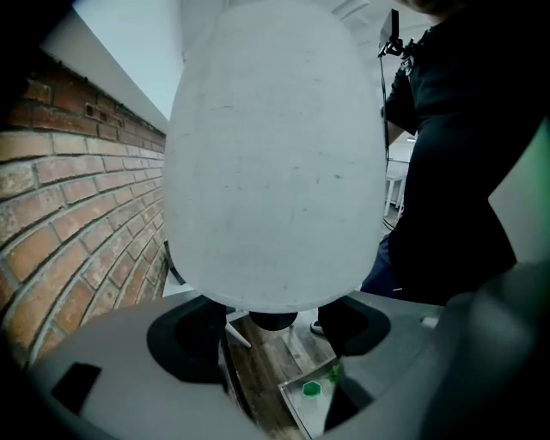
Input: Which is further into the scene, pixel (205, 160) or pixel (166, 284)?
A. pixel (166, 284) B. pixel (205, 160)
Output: A. pixel (166, 284)
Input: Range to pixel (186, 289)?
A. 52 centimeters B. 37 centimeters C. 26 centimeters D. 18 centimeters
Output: B. 37 centimeters
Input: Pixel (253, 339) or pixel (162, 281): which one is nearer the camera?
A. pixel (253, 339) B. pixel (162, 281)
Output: B. pixel (162, 281)
